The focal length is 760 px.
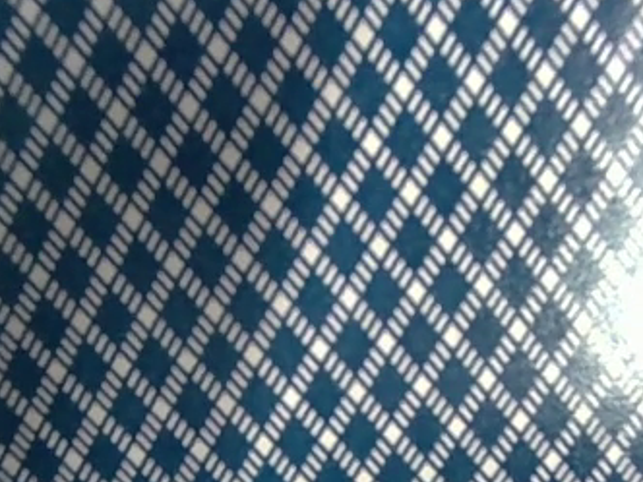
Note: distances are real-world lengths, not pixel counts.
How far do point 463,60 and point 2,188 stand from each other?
0.030 metres

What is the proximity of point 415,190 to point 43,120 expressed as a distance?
2.4 centimetres

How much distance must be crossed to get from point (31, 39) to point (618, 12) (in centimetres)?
3.6

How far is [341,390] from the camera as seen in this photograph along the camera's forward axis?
0.051 m

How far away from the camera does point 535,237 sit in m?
0.050

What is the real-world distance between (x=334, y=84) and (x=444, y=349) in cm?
1.9

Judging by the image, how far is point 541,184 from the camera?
0.049 m

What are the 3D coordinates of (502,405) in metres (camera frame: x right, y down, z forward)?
(0.012, 0.011, 0.051)

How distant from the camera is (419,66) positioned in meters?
0.048

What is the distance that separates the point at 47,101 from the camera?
4.9 centimetres

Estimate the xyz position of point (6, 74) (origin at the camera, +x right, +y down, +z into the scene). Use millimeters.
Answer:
(-20, -10, 49)

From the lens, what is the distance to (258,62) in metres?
0.048

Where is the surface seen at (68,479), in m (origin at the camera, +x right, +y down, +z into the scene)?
(-0.018, 0.017, 0.052)

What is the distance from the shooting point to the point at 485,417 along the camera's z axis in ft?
0.168

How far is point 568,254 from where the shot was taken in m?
0.050

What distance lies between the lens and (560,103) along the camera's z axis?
0.160 feet

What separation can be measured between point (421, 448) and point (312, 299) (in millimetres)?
13
